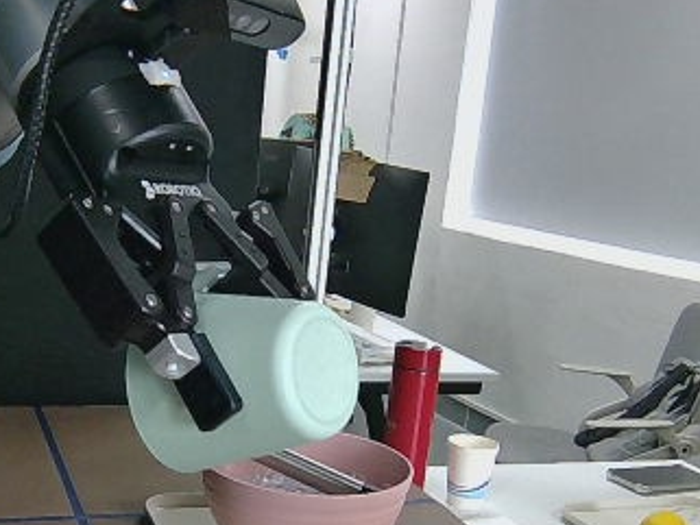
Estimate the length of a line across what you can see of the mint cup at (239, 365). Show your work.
Physical size ≈ 7.9 cm
Edge pixels: (221, 294), (261, 453)
Size in the image = √((261 - 221)² + (453 - 294)²) = 164 px
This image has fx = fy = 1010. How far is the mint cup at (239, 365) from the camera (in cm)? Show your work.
Depth = focal length · physical size / size in the image = 1010 · 7.9 / 164 = 48.7 cm
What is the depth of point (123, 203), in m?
0.477
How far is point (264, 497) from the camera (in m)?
0.849
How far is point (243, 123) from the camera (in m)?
1.417
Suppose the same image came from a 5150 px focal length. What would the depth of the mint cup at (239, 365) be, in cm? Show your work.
Depth = focal length · physical size / size in the image = 5150 · 7.9 / 164 = 248.1 cm
